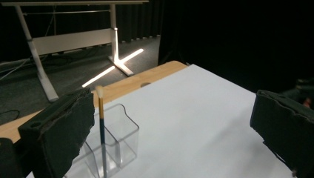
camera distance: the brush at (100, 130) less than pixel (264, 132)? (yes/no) no
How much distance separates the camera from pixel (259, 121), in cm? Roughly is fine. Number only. 8
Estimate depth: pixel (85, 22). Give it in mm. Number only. 1832
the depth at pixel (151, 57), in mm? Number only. 2132
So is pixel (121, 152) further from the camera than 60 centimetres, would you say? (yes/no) no
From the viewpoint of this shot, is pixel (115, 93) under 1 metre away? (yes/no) yes
